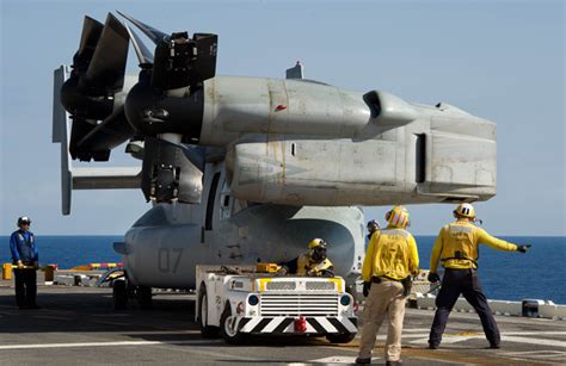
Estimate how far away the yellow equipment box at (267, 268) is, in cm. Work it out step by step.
Endpoints: (256, 267), (281, 268)
Real size ≈ 39.1 cm
Size in the image = √((281 - 256)² + (268 - 267)²) = 25 px
Focal length ≈ 1170 px
Distance from the camera = focal length · real size / size in the image = 1170 · 39.1 / 25 = 1829.9 cm
